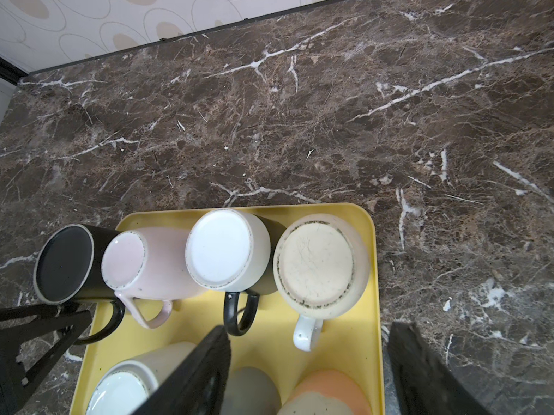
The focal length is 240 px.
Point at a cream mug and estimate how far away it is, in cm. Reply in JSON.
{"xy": [321, 258], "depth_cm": 19.7}
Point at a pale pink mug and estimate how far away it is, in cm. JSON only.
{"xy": [144, 271], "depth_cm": 22.4}
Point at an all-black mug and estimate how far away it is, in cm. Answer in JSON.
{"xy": [67, 271], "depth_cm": 25.0}
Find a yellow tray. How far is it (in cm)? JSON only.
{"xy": [347, 351], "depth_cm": 25.7}
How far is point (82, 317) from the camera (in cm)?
25.3
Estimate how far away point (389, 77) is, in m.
0.343
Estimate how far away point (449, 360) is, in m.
0.239
